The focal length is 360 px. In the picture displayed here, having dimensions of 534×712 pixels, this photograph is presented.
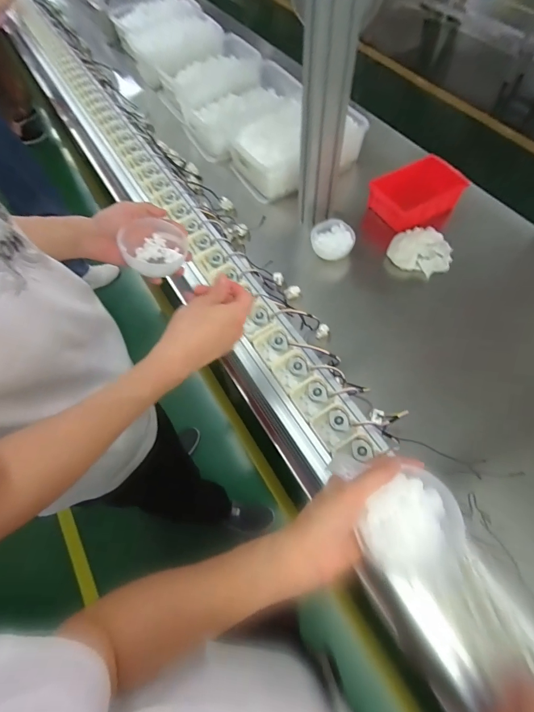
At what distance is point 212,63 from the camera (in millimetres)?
1163

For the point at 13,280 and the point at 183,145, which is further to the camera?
the point at 183,145

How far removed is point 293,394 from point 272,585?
0.255 meters

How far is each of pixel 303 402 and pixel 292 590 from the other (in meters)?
0.249

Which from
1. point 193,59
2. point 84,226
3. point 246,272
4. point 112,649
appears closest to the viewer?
point 112,649

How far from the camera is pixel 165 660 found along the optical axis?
290 mm

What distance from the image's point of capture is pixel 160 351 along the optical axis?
1.129 ft

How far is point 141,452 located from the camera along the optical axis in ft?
1.988

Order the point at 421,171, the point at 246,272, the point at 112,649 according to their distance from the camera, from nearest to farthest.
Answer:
1. the point at 112,649
2. the point at 246,272
3. the point at 421,171

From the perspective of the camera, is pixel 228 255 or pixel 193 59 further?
pixel 193 59

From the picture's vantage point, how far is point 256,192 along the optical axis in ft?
2.993

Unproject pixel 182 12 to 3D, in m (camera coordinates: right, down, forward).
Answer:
(-0.304, -1.241, 1.283)

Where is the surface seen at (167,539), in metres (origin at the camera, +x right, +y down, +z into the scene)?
(-0.223, 0.413, 0.798)

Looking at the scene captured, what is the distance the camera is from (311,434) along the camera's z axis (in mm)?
499

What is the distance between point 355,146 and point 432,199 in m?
0.282

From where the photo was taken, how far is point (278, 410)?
21.06 inches

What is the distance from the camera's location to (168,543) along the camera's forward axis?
0.797m

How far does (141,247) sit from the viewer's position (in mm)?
542

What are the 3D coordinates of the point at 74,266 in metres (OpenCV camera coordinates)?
(-0.888, -0.413, 1.642)

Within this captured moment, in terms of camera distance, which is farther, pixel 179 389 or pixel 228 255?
pixel 179 389

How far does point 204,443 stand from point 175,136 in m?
1.143

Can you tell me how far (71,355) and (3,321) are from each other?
0.334ft

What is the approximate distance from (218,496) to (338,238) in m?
0.694
